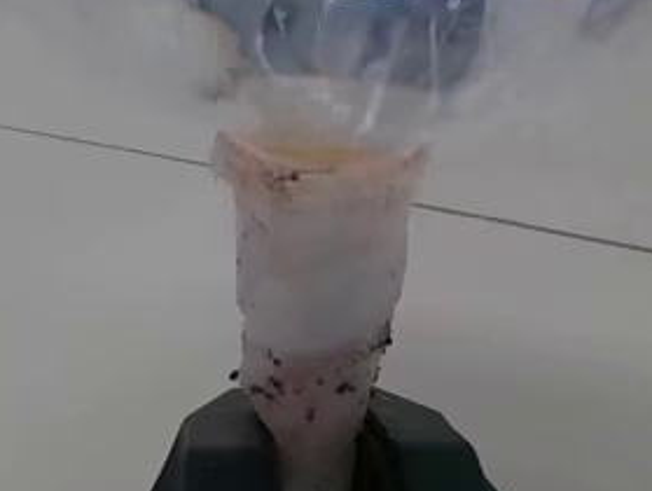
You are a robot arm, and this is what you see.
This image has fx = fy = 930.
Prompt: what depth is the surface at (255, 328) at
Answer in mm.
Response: 81 mm

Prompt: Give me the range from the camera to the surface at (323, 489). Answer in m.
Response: 0.088 m

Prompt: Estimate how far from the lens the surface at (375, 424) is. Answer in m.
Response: 0.085 m

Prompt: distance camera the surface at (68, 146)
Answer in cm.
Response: 23.4 cm

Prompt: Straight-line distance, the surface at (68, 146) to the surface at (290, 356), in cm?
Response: 17.0 cm

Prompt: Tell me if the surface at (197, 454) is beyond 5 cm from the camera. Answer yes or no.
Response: yes

